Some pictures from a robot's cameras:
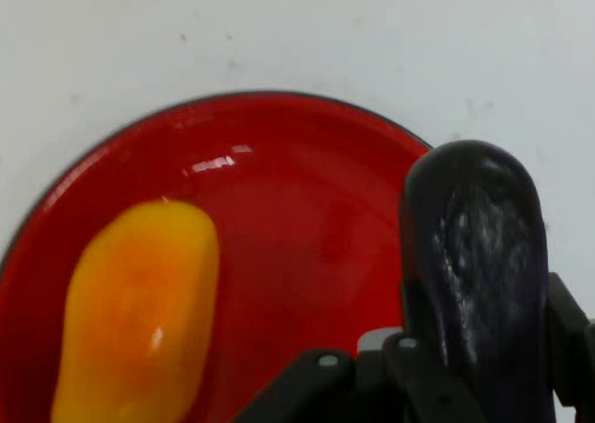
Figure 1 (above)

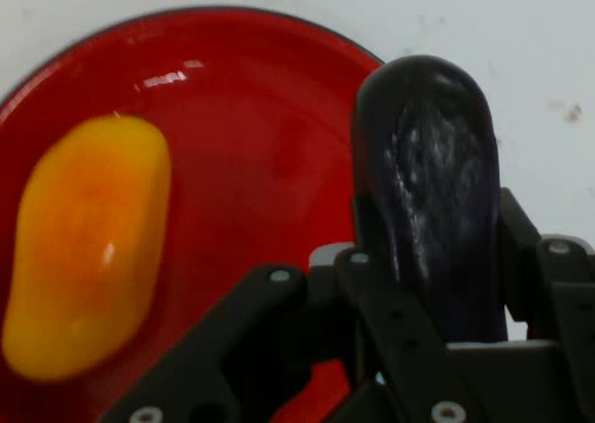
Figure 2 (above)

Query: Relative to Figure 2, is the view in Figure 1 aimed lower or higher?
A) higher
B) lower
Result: A
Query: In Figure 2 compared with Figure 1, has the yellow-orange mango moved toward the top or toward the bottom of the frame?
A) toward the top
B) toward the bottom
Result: A
